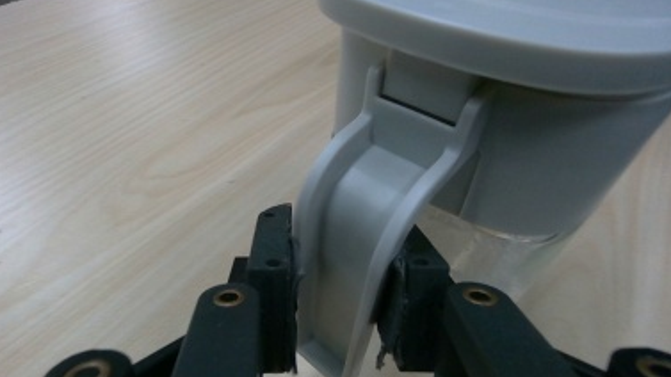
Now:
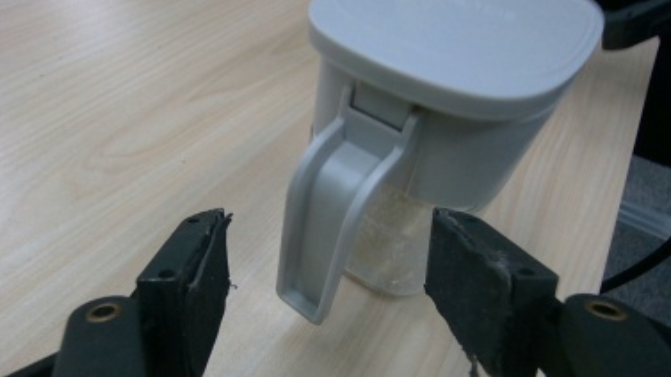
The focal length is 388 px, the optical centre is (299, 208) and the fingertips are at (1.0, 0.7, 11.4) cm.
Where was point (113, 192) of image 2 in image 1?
[154, 217]
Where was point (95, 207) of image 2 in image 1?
[135, 234]
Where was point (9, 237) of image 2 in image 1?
[43, 269]
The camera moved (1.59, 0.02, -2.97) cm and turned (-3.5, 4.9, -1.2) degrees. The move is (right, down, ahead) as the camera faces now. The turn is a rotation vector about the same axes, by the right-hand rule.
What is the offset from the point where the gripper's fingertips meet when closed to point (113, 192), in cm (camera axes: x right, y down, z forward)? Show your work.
In image 1: (154, 217)
Lens distortion: small
With the camera's turn undone = (154, 217) rotated by (3.5, -4.9, 1.2) degrees = (115, 190)
Shift in x = 115 - 113 = 2 px, too small to triangulate
Estimated depth ≈ 21.0 cm
Right of the camera = (x - centre x) · depth / focal length = (113 - 299) · 21.0 / 388 = -10.1 cm
Down from the camera = (y - centre y) · depth / focal length = (192 - 208) · 21.0 / 388 = -0.9 cm
Offset = (right, down, depth) - fingertips = (-10.1, -0.9, 21.0) - (1.0, 0.7, 11.4) = (-11.1, -1.6, 9.6) cm
Would closing now pinch that exact spot? no
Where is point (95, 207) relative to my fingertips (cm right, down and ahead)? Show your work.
In image 1: (135, 234)
Lens distortion: small
With the camera's turn undone = (135, 234) rotated by (3.5, -4.9, 1.2) degrees = (94, 207)
Shift in x = 94 - 95 = -1 px, too small to triangulate
Estimated depth ≈ 20.3 cm
Right of the camera = (x - centre x) · depth / focal length = (95 - 299) · 20.3 / 388 = -10.7 cm
Down from the camera = (y - centre y) · depth / focal length = (207 - 208) · 20.3 / 388 = -0.1 cm
Offset = (right, down, depth) - fingertips = (-10.7, -0.1, 20.3) - (1.0, 0.7, 11.4) = (-11.7, -0.8, 8.9) cm
Would closing now pinch that exact spot? no
